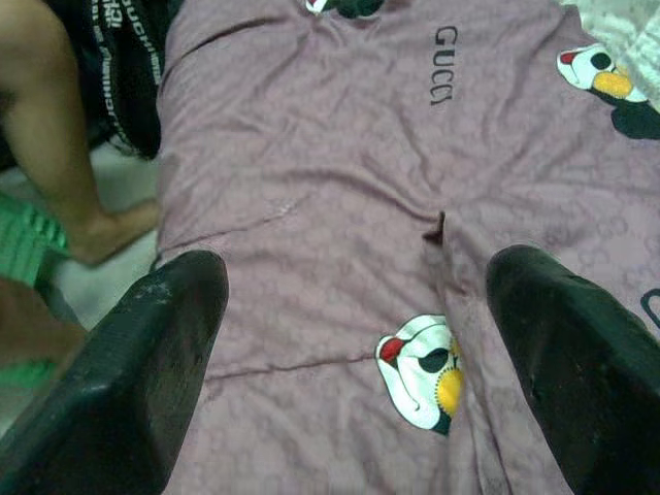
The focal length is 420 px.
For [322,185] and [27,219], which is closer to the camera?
[322,185]

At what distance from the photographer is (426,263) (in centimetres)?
32.0

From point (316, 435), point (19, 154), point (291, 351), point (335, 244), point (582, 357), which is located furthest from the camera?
point (19, 154)

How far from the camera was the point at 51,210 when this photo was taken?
30.87 inches

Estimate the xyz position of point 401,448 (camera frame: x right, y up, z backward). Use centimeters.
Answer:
(4.2, -12.2, -25.4)

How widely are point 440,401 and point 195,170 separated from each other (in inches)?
12.31

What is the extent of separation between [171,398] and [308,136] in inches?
14.69

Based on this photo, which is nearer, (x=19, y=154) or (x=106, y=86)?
(x=19, y=154)

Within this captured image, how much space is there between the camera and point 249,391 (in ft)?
0.968

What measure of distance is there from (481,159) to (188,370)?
0.358 meters

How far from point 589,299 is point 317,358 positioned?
24.5 cm

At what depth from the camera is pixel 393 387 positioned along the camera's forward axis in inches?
11.07

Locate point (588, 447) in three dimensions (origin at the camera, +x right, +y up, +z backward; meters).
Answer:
(0.041, -0.032, -0.067)

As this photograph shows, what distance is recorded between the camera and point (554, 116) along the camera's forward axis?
0.392 meters

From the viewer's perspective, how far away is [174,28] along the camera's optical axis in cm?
60.2

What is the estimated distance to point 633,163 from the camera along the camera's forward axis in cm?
35.7

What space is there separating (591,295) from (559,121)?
0.381 m

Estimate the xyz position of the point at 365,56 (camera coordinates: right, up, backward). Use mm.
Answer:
(38, 214, -471)

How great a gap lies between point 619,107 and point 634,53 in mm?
126

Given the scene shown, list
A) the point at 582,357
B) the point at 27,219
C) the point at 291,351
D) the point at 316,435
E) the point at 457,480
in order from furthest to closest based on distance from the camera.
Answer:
1. the point at 27,219
2. the point at 291,351
3. the point at 316,435
4. the point at 457,480
5. the point at 582,357

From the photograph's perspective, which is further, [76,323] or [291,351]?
[76,323]

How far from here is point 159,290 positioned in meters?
0.074

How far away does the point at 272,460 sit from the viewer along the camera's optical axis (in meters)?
0.267
